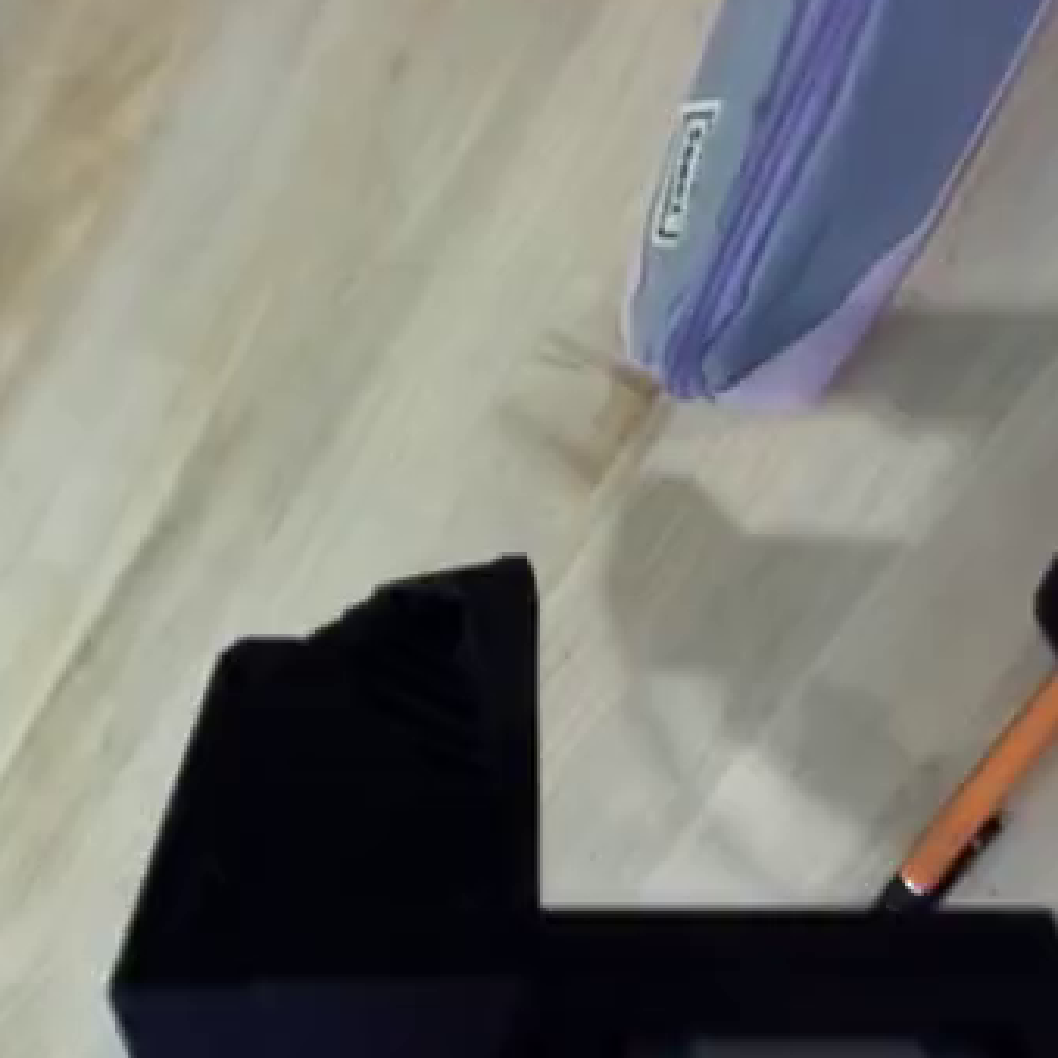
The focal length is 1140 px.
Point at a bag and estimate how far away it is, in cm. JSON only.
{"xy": [837, 154], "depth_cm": 26.8}
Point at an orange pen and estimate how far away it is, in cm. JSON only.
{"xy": [984, 791], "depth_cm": 34.0}
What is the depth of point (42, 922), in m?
0.470
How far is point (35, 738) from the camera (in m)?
0.467
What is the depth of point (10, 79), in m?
0.459
